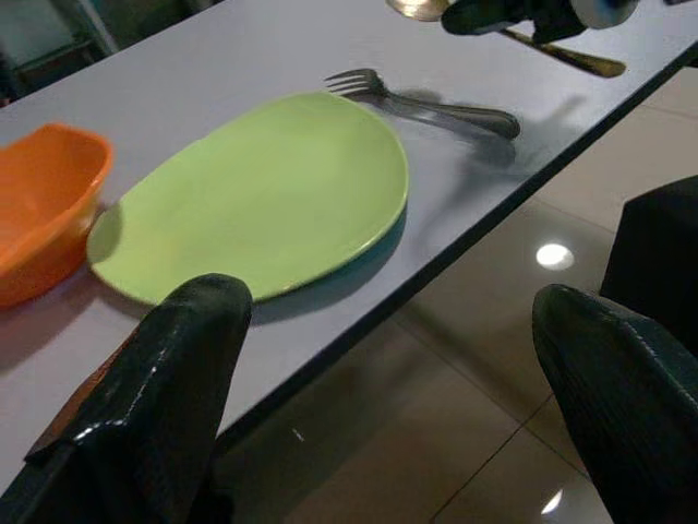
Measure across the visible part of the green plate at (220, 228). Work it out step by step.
Real size ~ 20.0 cm
Edge pixels: (112, 286), (395, 136)
Size in pixels = sqrt((395 - 112)**2 + (286 - 136)**2) = 320 px
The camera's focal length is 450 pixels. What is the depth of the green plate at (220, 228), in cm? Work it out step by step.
Depth = focal length * real size / size in pixels = 450 * 20.0 / 320 = 28.1 cm
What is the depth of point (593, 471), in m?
0.076
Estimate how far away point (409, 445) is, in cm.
81.1
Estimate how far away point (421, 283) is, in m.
0.233
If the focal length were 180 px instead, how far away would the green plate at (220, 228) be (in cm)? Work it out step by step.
Depth = focal length * real size / size in pixels = 180 * 20.0 / 320 = 11.2 cm
